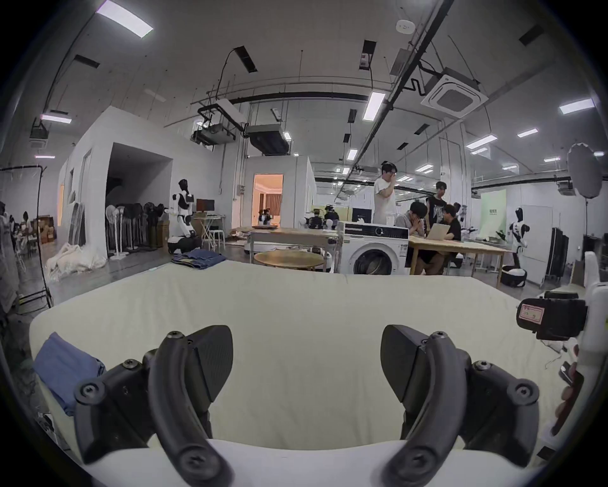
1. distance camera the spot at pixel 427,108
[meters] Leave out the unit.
4.155
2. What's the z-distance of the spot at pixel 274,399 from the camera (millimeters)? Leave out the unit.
225
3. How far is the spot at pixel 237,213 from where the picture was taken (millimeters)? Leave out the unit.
6090
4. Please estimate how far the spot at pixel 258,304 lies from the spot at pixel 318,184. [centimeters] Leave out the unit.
806.0
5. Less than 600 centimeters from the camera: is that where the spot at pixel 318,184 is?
No.
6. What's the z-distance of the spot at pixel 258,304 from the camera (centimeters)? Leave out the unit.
56.4
